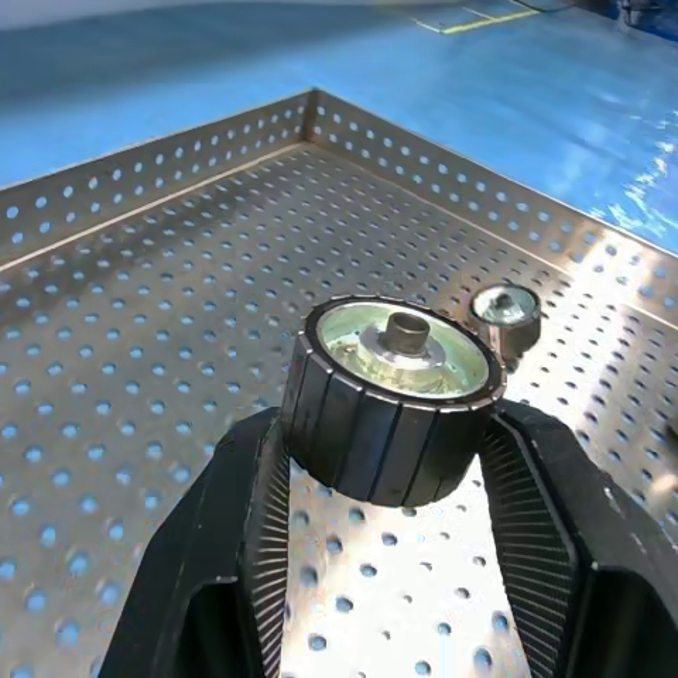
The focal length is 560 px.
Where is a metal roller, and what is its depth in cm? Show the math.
Position in the image: (391, 394)
Opposite edges: (291, 363), (480, 440)
Apparent span = √((480 - 291)² + (440 - 363)²) = 204 px
Physical span ≈ 3.3 cm
Distance = focal length · physical span / apparent span = 560 · 3.3 / 204 = 9.1 cm
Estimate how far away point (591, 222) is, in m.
0.34
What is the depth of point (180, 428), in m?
0.22
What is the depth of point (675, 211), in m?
0.46
